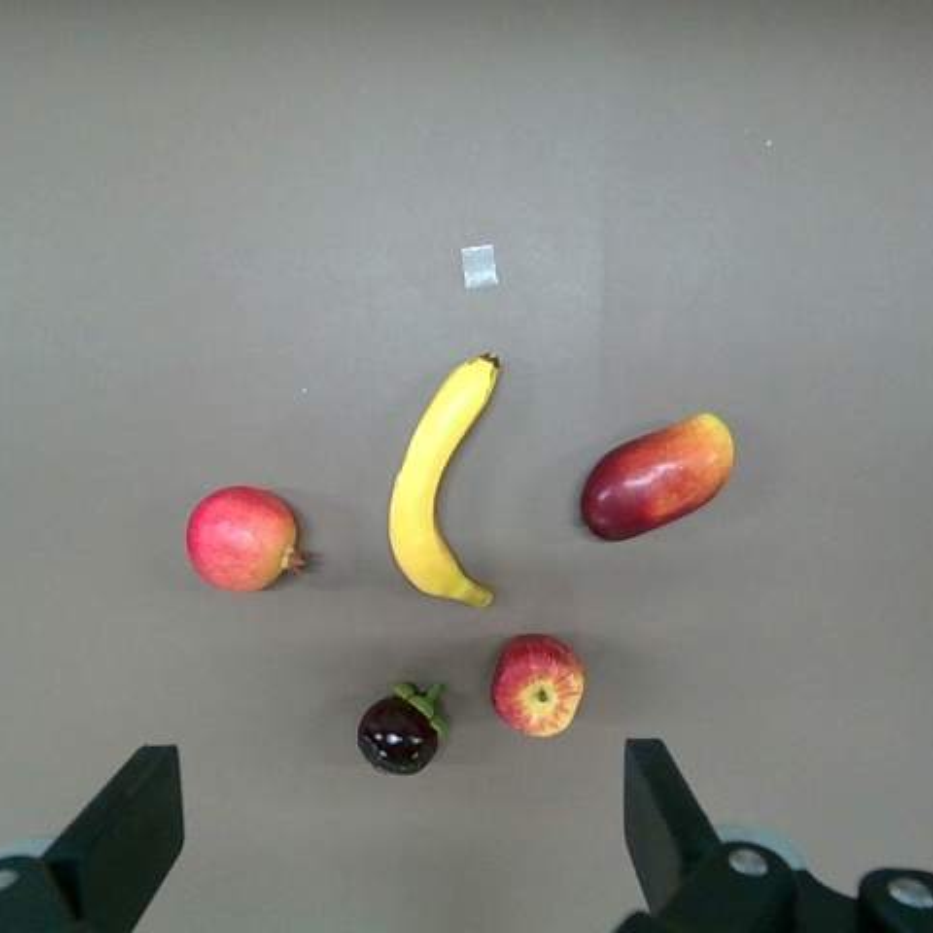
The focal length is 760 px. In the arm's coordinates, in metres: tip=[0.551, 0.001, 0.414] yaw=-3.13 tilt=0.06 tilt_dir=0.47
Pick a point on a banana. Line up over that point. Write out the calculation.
Banana: at (434, 484)
Where the gripper would land: (470, 492)
Gap right in the picture ≈ -0.026 m
Gap up in the picture ≈ 0.010 m
Picture right, in the arm's axes = (cos(yaw), sin(yaw)) = (cos(-3.13), sin(-3.13)) = (-1.000, -0.012)
Picture up, in the arm's axes = (-sin(yaw), cos(yaw)) = (0.012, -1.000)
Move = gap right × picture right + gap up × picture up = -0.026 × (-1.000, -0.012) + 0.010 × (0.012, -1.000) = (0.026, -0.010) m
New position = tip + move = (0.551, 0.001) + (0.026, -0.010) = (0.577, -0.009) m
Distance to move = √(0.026² + (-0.010)²) = 0.028 m
Lined up to begin with (within 0.02 m)? 0.028 ≥ 0.02, so no
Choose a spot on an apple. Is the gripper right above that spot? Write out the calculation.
Apple: at (541, 685)
Where the gripper would land: (470, 492)
Gap right in the picture ≈ 0.051 m
Gap up in the picture ≈ -0.130 m
Picture right, in the arm's axes = (cos(yaw), sin(yaw)) = (cos(-3.13), sin(-3.13)) = (-1.000, -0.012)
Picture up, in the arm's axes = (-sin(yaw), cos(yaw)) = (0.012, -1.000)
Move = gap right × picture right + gap up × picture up = 0.051 × (-1.000, -0.012) + (-0.130) × (0.012, -1.000) = (-0.053, 0.129) m
New position = tip + move = (0.551, 0.001) + (-0.053, 0.129) = (0.498, 0.130) m
Distance to move = √((-0.053)² + 0.129²) = 0.139 m
Lined up (within 0.02 m)? 0.139 ≥ 0.02, so no
